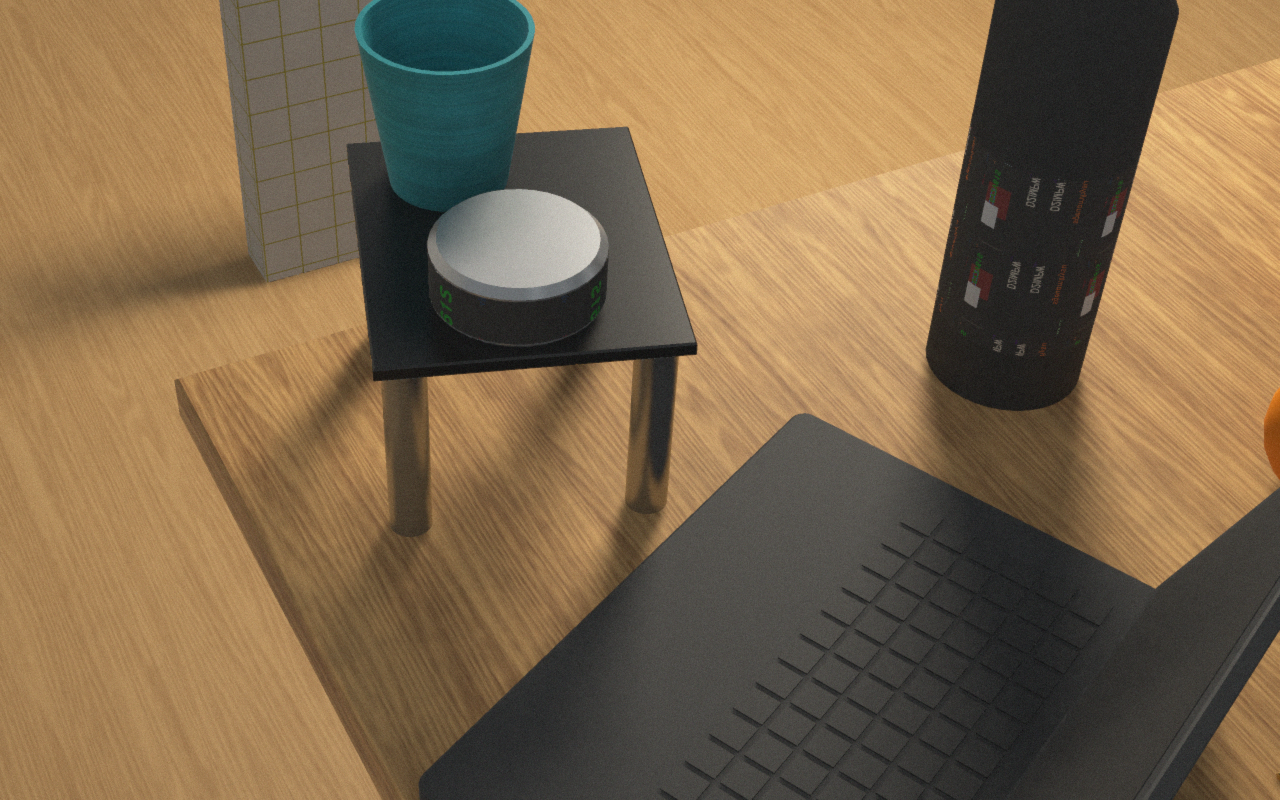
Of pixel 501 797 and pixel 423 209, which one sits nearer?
pixel 501 797

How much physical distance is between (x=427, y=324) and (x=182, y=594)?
1.144 m

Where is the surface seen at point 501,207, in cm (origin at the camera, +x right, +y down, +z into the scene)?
(-6.6, -9.2, 87.9)

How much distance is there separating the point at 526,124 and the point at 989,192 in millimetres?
1720

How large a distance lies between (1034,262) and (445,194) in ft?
1.000

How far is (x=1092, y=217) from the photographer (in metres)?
0.938

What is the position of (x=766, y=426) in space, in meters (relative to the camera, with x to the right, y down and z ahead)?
(0.069, 0.014, 1.003)

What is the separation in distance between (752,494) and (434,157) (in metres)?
0.234

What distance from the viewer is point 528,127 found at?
2.601 m

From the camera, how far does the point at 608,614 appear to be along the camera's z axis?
2.887 feet

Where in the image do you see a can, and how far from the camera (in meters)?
(517, 267), 0.845 meters

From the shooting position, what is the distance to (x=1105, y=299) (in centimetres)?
110.1

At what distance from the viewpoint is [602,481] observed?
0.964 metres

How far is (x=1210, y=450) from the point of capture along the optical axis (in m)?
1.006

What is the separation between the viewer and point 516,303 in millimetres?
835

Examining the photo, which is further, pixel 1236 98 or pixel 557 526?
pixel 1236 98

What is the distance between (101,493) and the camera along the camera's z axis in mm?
2024

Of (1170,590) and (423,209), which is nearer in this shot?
(1170,590)
